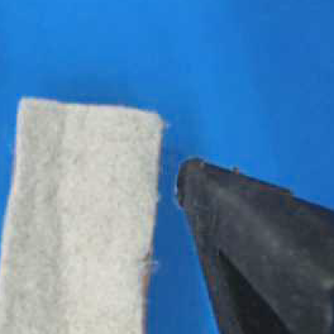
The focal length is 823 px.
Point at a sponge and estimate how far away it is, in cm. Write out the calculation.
Location: (77, 248)
Endpoints: (0, 245), (148, 258)
Apparent span = √((148 − 0)² + (258 − 245)²) = 149 px
True span ≈ 5.3 cm
Distance from the camera = focal length × true span ÷ apparent span = 823 × 5.3 ÷ 149 = 29.3 cm
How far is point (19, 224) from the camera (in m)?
0.30
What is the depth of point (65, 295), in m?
0.29
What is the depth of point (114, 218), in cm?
30.1
